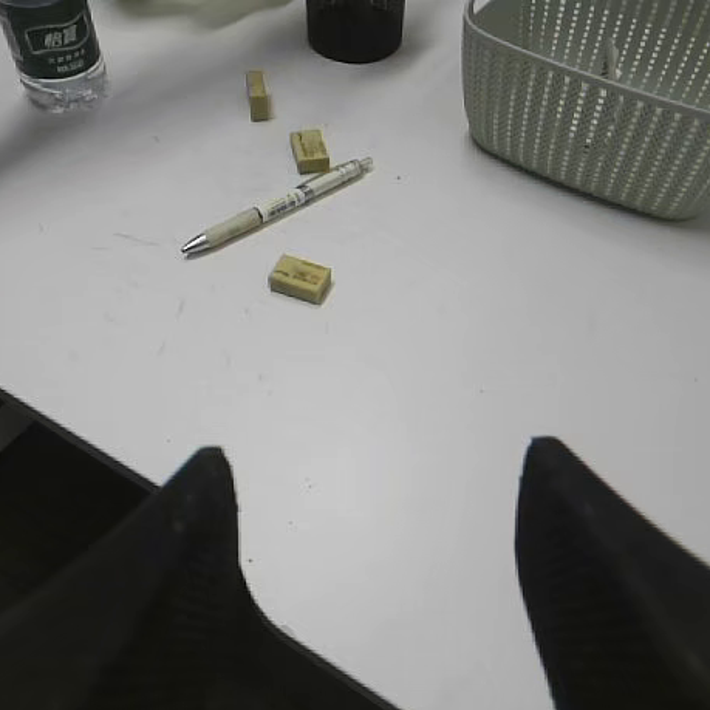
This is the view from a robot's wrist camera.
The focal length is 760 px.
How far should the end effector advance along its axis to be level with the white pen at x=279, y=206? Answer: 379 millimeters
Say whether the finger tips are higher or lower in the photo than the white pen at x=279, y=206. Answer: lower
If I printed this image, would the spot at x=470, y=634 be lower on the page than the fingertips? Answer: yes
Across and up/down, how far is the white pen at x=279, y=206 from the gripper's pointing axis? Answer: 58 millimeters left, 48 millimeters down
